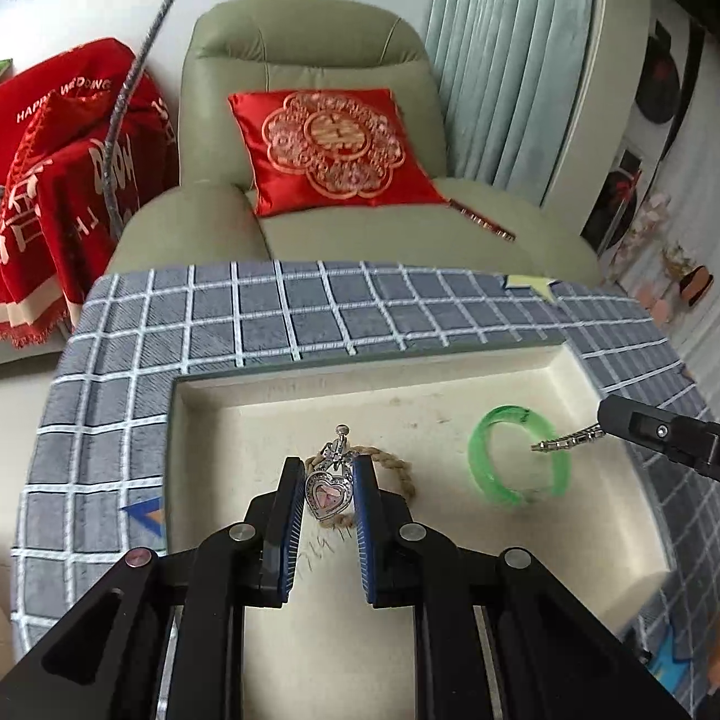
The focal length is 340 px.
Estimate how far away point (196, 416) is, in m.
0.19
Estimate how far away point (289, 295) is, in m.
0.28
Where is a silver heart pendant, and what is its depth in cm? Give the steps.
Position in the image: (330, 493)
Opposite edges: (316, 470), (337, 513)
Size in the image = √((337 - 316)² + (513 - 470)²) = 48 px
Actual size ≈ 1.8 cm
Depth = focal length · actual size / size in the image = 340 · 1.8 / 48 = 12.8 cm
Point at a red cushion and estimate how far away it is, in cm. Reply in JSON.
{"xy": [320, 148], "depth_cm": 57.5}
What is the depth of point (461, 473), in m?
0.19
